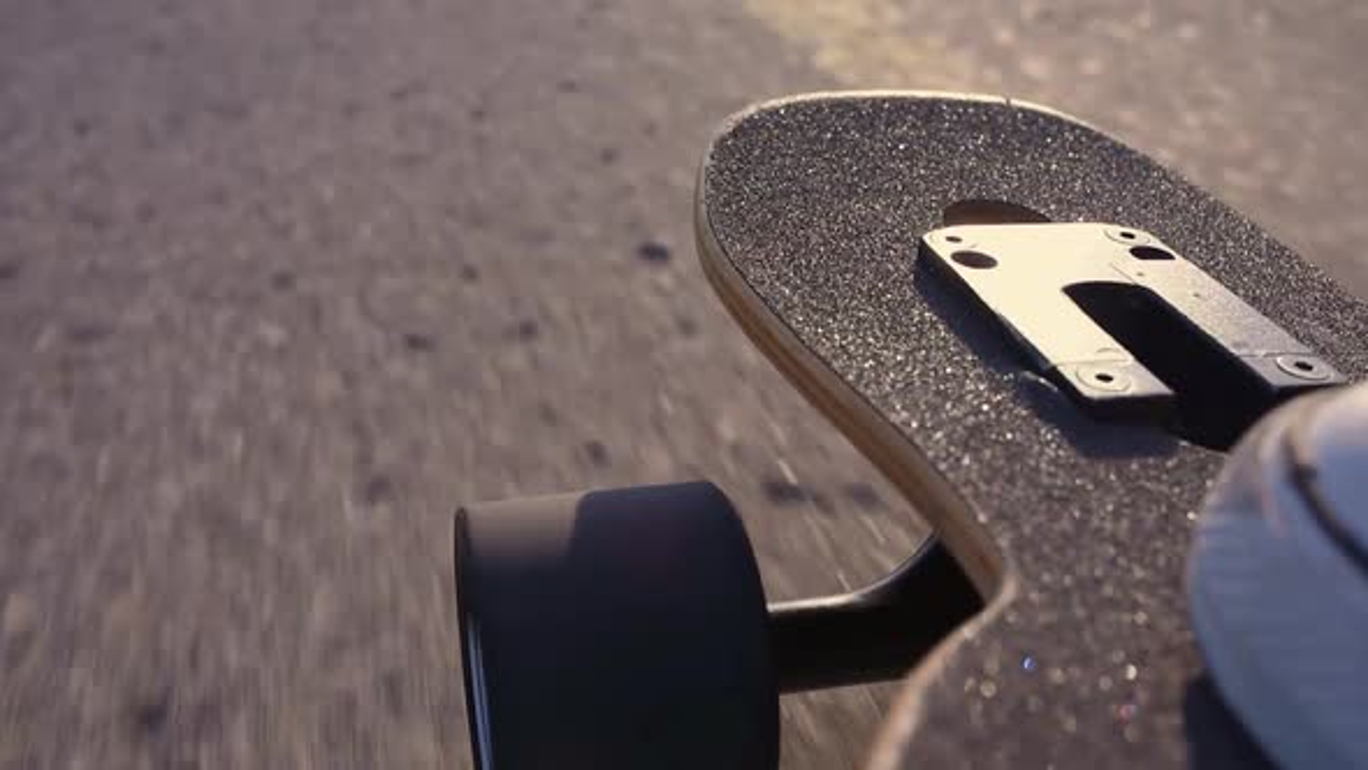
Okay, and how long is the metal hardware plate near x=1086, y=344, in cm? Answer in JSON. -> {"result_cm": 9.2}
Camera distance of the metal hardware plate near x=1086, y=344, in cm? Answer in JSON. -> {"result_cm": 46.9}
